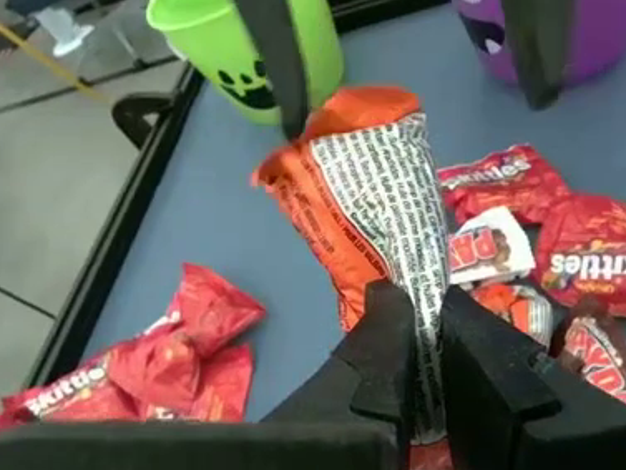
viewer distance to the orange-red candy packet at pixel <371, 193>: 10.7 centimeters
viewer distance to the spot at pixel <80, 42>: 332.4 centimeters
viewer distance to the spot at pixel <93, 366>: 37.3 centimeters
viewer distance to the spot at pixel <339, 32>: 52.7 centimeters
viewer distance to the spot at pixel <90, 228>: 215.6 centimeters
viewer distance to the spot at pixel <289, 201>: 11.4 centimeters
